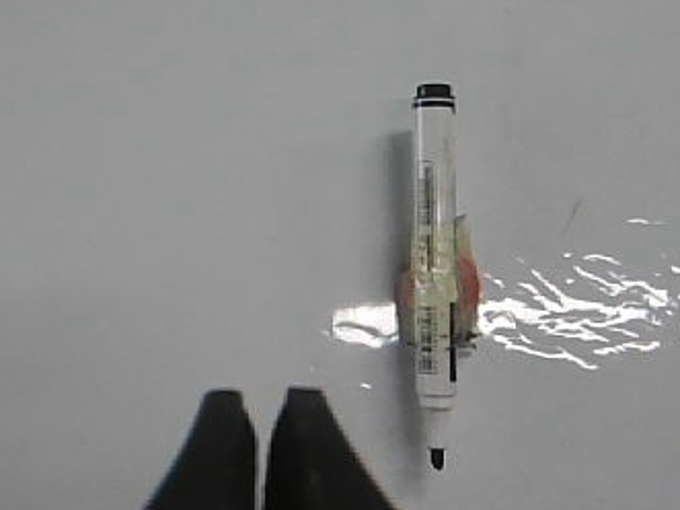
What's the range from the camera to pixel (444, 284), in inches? 14.3 in
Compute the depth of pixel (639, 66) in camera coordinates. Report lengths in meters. 0.399 m
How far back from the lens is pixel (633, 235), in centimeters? 39.5 cm
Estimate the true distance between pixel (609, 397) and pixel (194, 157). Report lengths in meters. 0.179 m
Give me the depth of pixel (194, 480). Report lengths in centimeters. 9.2 cm
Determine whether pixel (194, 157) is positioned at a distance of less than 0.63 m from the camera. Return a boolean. true
